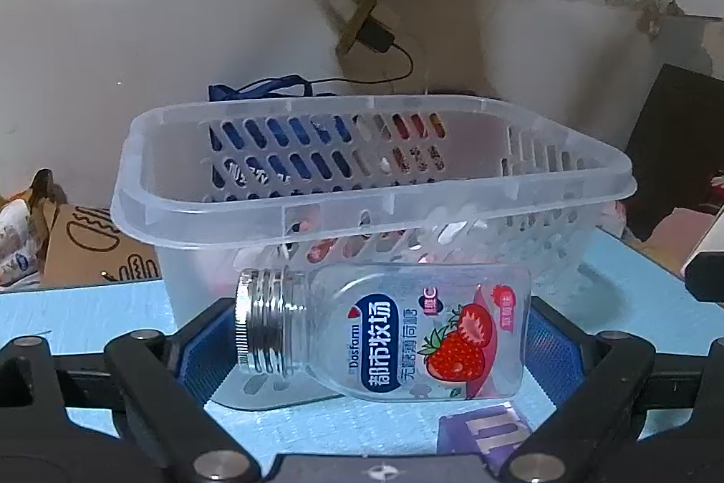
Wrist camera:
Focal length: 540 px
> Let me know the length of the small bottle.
About 74 millimetres
